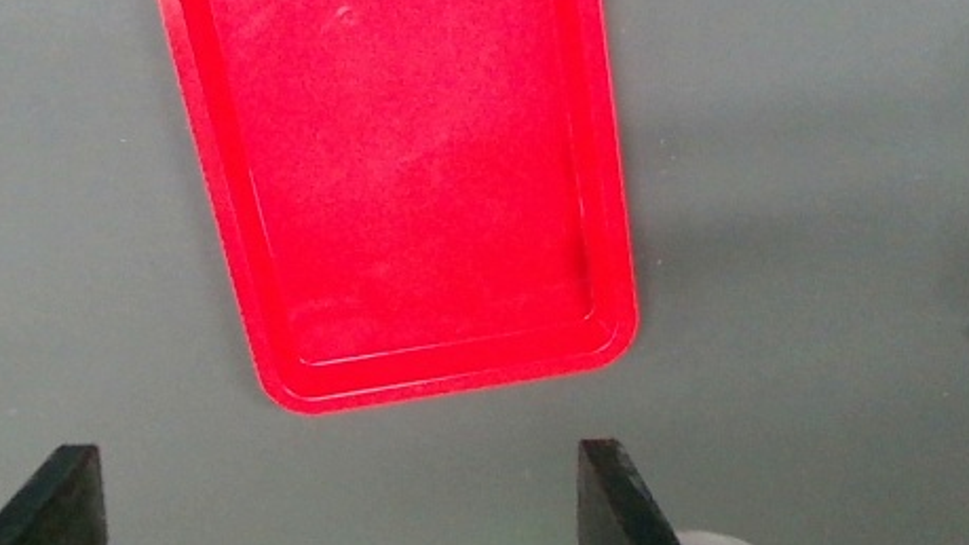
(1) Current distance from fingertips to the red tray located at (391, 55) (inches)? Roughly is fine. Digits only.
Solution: 16
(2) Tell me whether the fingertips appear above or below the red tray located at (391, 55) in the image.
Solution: below
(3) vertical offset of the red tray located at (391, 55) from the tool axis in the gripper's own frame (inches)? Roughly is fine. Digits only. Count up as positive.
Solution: 4
